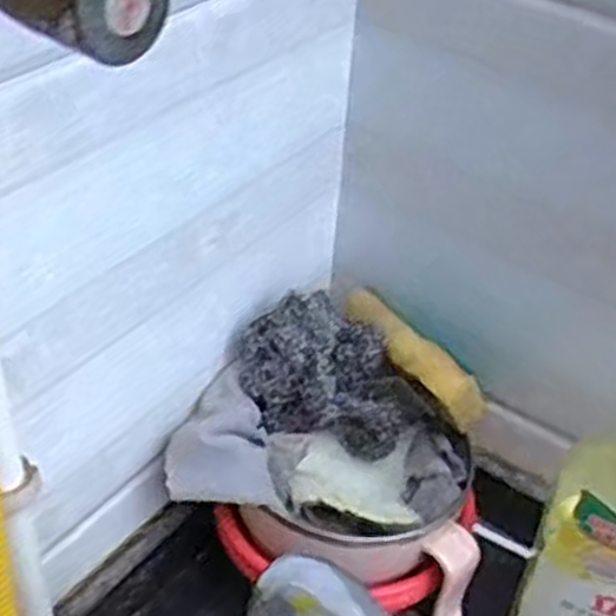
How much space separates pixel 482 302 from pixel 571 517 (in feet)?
0.569

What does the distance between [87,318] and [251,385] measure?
145 mm

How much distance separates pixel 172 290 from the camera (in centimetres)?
55.7

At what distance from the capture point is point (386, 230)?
2.131 feet

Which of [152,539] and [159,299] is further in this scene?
[152,539]

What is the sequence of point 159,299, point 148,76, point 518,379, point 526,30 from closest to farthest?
1. point 148,76
2. point 526,30
3. point 159,299
4. point 518,379

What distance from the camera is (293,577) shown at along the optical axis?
1.080 feet

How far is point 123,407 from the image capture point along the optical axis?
0.565 m

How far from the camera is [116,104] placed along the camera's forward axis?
1.447 ft

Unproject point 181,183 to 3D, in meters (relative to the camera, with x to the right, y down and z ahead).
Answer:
(-0.070, -0.069, 0.515)

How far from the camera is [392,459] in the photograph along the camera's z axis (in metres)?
0.669

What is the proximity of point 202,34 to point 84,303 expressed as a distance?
0.503ft

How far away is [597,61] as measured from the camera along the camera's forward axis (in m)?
0.484

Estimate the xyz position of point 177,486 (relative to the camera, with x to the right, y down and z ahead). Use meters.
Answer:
(-0.079, 0.109, 0.584)

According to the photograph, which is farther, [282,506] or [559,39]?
[282,506]

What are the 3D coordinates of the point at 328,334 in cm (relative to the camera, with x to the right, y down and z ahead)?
(1.4, 1.7, 60.9)

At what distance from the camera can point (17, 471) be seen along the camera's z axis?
1.496 ft

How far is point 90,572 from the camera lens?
0.611 metres

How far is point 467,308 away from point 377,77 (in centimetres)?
17.2

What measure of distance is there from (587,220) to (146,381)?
28.2 cm

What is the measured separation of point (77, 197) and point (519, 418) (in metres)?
0.360

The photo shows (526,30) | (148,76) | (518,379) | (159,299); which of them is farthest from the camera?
(518,379)

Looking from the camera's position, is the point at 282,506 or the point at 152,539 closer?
the point at 282,506
